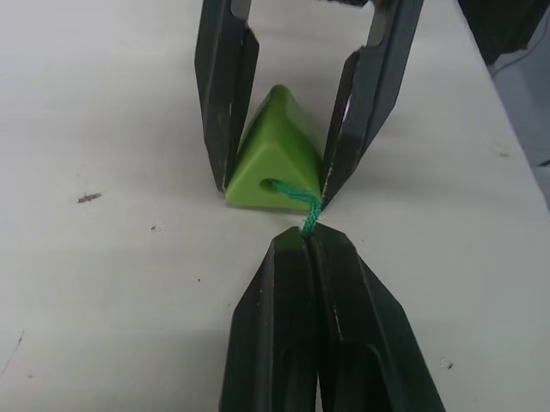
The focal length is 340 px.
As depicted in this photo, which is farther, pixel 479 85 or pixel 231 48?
pixel 479 85

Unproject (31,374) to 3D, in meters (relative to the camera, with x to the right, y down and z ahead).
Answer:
(-0.058, 0.040, 0.079)

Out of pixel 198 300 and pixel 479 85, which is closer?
pixel 198 300

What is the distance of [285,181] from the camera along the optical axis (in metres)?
0.098

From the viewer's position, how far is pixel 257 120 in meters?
0.104

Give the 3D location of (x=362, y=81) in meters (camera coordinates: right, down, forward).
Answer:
(0.023, -0.033, 0.091)

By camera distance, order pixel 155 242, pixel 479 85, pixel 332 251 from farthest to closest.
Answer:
pixel 479 85
pixel 155 242
pixel 332 251

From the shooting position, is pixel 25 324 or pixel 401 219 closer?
pixel 25 324

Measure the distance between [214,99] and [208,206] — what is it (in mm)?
33

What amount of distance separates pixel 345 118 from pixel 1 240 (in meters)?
0.105

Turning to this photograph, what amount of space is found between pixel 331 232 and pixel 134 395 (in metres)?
0.062

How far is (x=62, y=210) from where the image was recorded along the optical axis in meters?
0.104

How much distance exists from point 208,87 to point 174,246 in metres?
0.046

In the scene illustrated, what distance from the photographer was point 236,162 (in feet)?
0.338

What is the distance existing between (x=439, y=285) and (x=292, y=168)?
0.183 ft

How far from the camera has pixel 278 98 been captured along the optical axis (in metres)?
0.104

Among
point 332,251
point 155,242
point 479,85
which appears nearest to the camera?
point 332,251

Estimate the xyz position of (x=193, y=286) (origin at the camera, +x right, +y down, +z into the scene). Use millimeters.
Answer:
(-22, 22, 93)

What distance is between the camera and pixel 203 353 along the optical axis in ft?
0.275

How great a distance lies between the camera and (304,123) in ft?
0.363

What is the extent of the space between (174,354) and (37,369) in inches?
1.27

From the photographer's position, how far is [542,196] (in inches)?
4.82

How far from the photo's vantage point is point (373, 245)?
105 mm
